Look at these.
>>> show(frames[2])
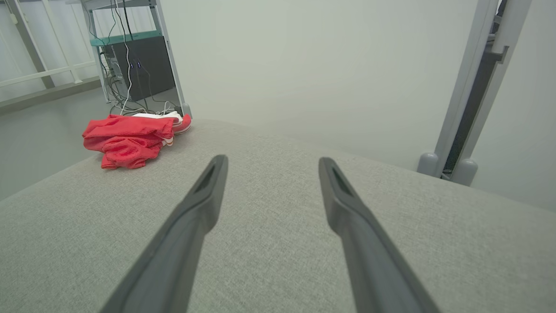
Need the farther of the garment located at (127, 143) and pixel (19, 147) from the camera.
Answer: pixel (19, 147)
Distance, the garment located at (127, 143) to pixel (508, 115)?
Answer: 0.752 meters
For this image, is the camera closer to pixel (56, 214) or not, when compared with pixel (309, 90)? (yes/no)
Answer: yes
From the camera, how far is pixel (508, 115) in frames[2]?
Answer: 0.484 meters
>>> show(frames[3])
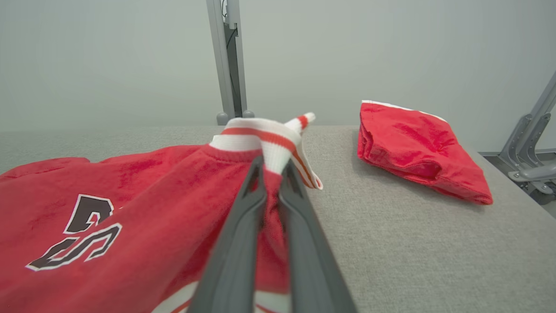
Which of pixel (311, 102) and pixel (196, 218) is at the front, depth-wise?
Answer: pixel (196, 218)
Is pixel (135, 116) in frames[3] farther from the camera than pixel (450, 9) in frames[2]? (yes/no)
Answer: yes
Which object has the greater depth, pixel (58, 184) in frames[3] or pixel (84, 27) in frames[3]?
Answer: pixel (84, 27) in frames[3]
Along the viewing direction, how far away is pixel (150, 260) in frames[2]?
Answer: 0.061 meters
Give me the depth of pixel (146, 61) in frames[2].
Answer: 2.019 meters
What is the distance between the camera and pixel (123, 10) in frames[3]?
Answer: 0.577 meters
